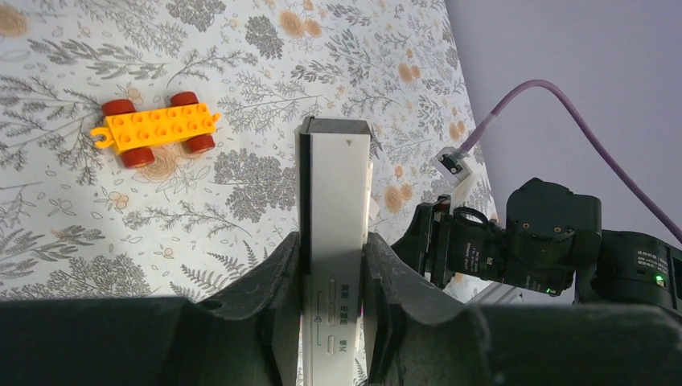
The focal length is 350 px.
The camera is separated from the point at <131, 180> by 33.4cm.
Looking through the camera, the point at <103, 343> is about 3.1cm away.
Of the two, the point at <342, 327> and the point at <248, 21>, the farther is the point at <248, 21>.
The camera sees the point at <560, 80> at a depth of 72.3cm.
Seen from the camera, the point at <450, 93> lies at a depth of 78.6cm.
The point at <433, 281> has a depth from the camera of 36.8cm.
